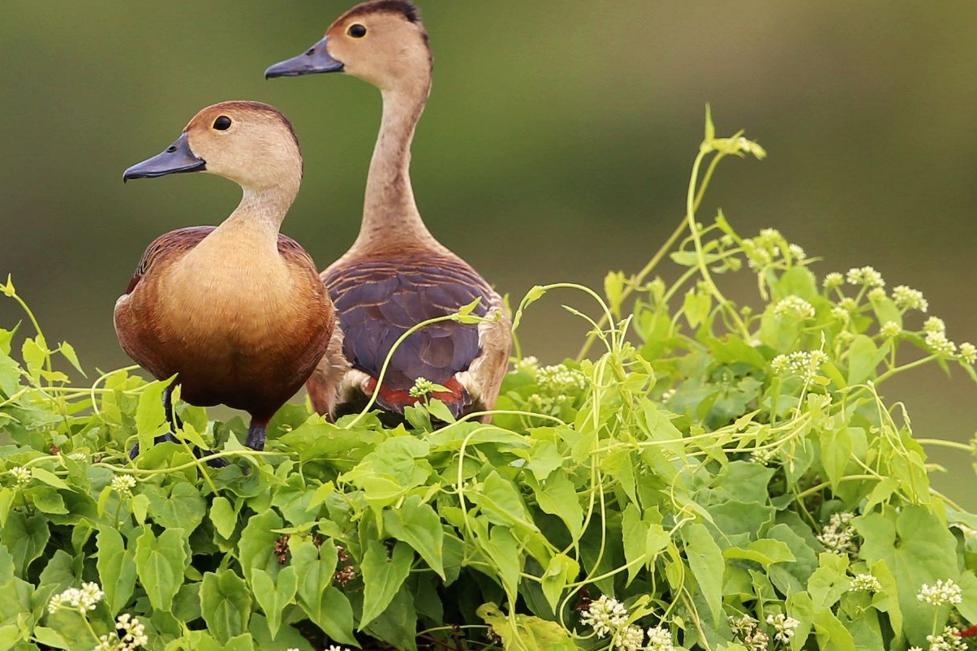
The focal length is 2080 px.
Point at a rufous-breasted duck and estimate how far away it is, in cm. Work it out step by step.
Pixel: (398, 245)
Opposite edges: (367, 3), (419, 397)
Size in pixels = sqrt((419 - 367)**2 + (397 - 3)**2) = 397 px
Physical size ~ 20.0 cm
Distance from the camera = focal length * physical size / size in pixels = 2080 * 20.0 / 397 = 104.8 cm
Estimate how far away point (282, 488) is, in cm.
79.2
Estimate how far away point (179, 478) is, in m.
0.813
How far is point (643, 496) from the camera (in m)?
0.797
